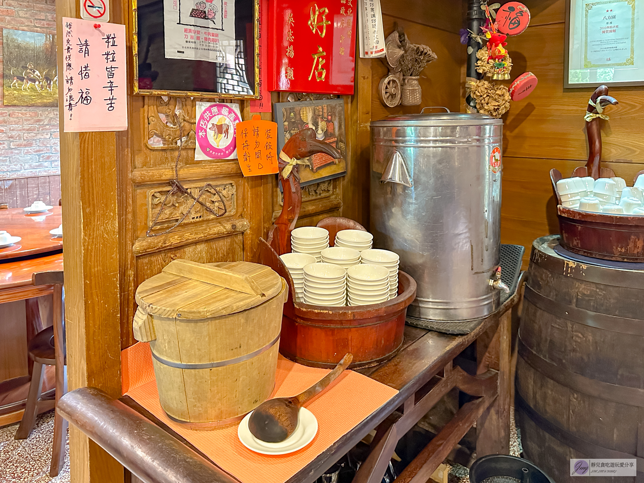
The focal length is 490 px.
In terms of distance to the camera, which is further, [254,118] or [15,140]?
[15,140]

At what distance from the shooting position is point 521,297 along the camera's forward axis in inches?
101

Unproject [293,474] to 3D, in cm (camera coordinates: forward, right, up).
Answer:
(100, -6, -47)

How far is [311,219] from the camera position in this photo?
6.20ft

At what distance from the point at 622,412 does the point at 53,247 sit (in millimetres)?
2919

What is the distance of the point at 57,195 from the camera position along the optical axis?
5671 millimetres

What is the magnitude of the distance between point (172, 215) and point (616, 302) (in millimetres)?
1551

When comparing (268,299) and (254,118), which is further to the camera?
(254,118)

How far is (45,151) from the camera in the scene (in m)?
5.42

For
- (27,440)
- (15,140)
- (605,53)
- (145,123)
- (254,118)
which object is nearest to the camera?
(145,123)

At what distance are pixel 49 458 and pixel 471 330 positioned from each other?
231 cm

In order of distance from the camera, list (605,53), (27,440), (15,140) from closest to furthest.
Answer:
(605,53), (27,440), (15,140)

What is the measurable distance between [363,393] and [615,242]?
1217 mm

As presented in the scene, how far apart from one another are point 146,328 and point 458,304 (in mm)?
1080

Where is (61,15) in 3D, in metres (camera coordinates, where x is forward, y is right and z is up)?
(1.12, -0.59, 0.51)

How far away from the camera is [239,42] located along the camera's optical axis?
146cm

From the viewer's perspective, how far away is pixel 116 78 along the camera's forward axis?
46.0 inches

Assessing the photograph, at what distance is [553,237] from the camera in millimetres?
2296

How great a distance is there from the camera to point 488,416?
88.0 inches

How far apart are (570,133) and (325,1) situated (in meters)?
1.46

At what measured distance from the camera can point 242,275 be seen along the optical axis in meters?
1.15

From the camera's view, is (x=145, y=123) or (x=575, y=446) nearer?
(x=145, y=123)

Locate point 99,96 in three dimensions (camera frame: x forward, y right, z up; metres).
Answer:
(1.15, -0.52, 0.34)
